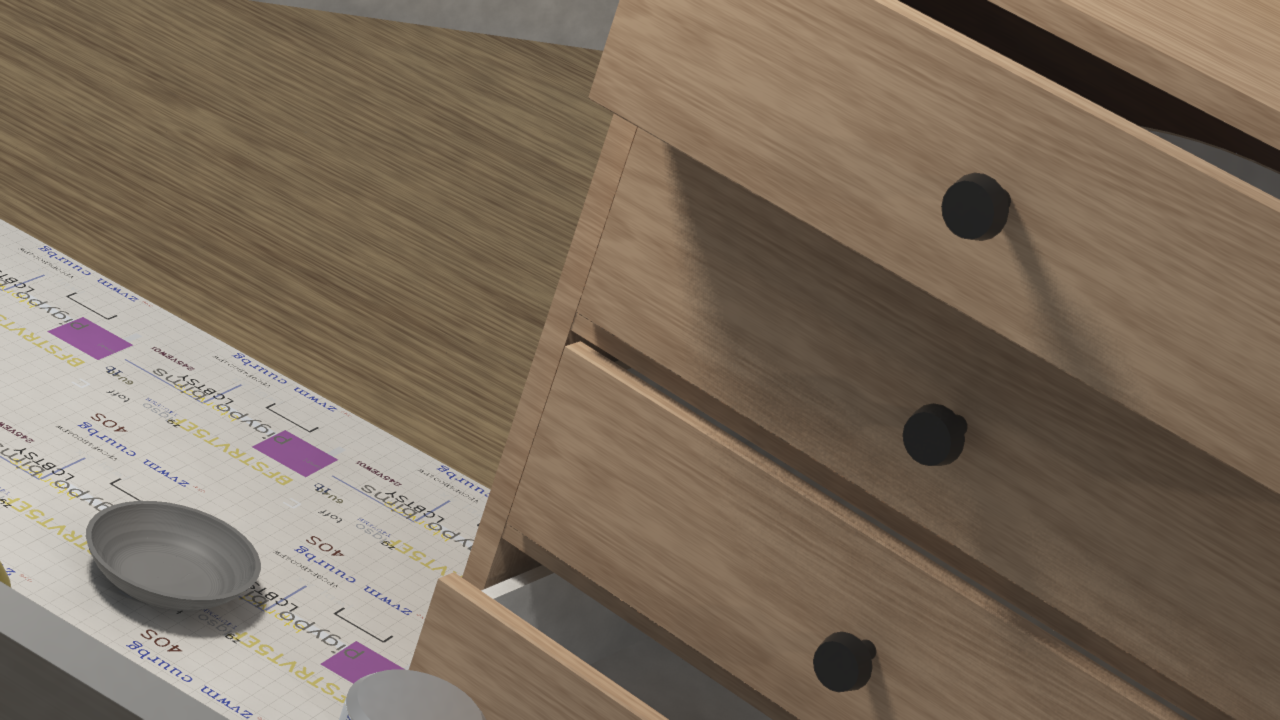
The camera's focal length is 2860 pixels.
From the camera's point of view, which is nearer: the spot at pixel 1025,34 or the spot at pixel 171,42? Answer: Comparing the spot at pixel 1025,34 and the spot at pixel 171,42, the smaller distance from the camera belongs to the spot at pixel 1025,34.
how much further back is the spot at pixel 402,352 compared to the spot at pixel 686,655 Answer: The extra depth of the spot at pixel 402,352 over the spot at pixel 686,655 is 1.97 meters.
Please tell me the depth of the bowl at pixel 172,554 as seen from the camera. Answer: The range from the camera to the bowl at pixel 172,554 is 1.55 meters.
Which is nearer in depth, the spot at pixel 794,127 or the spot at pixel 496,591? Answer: Looking at the spot at pixel 794,127 and the spot at pixel 496,591, what sits nearer the lens is the spot at pixel 794,127.
